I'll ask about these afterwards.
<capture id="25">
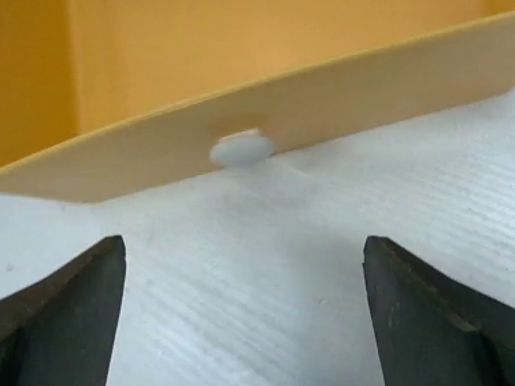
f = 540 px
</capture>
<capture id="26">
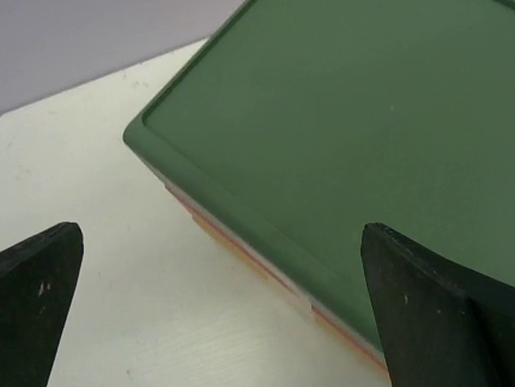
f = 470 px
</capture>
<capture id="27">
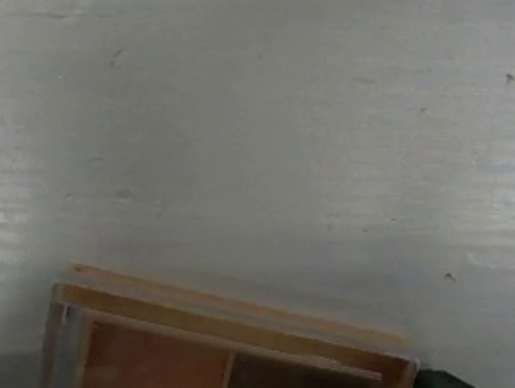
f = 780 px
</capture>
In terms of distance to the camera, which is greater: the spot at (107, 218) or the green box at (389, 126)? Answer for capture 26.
The spot at (107, 218), it's more distant.
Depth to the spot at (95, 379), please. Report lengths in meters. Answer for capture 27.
Maybe 0.14 metres.
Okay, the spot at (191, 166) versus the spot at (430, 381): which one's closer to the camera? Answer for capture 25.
The closer one is the spot at (430, 381).
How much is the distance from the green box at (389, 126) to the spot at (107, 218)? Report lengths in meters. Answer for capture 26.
Around 0.32 metres, point to point.
